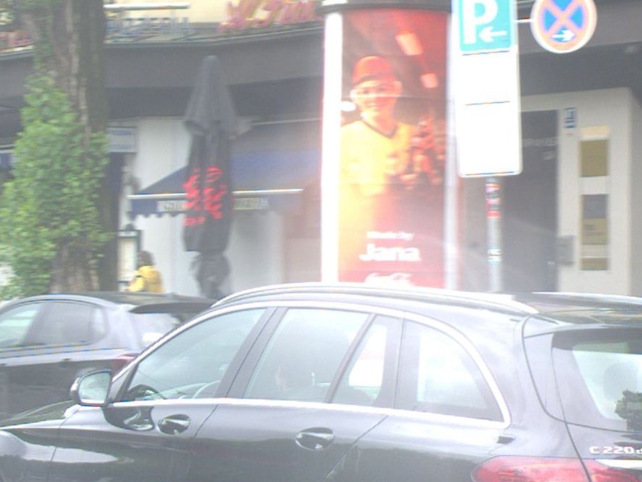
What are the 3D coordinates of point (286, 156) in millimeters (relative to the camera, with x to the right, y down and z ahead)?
(-478, -1166, 34831)

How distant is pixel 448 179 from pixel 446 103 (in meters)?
0.73

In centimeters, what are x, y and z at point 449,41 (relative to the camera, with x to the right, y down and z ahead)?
(124, -192, 2422)

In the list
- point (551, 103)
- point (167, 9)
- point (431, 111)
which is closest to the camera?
point (431, 111)

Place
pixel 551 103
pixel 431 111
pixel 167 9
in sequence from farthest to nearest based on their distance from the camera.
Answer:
pixel 167 9, pixel 551 103, pixel 431 111

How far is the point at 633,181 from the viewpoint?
30.4 metres

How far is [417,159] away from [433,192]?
352mm

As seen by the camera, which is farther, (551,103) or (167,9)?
(167,9)

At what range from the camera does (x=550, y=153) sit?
3408cm

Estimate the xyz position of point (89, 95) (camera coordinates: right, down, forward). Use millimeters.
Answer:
(-2689, -1686, 29042)

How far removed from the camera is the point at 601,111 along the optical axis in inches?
1219

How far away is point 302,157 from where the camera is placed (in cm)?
3449

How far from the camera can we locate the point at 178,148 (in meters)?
37.3

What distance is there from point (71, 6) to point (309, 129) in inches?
305

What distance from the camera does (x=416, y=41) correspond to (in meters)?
24.2

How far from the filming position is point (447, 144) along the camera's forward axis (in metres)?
24.2

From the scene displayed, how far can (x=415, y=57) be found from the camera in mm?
24211

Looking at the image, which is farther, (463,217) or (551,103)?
(551,103)

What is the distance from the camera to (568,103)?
103 ft

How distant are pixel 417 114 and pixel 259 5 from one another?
1181 cm

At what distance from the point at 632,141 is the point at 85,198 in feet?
22.1

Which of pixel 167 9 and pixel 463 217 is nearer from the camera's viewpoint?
pixel 463 217

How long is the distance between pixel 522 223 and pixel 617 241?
286cm
